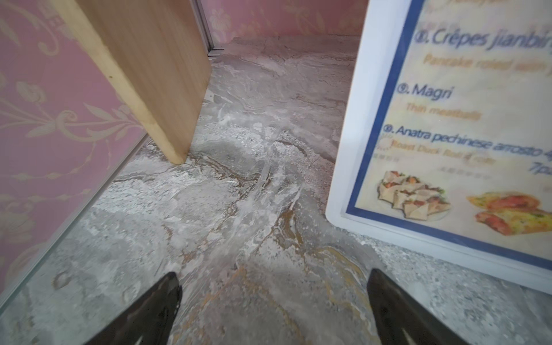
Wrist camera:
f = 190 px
left-right and up-down from the gripper axis to the DIM SUM INN menu located at x=466, y=125 (meters; count right and up as positive)	0.080, 0.067
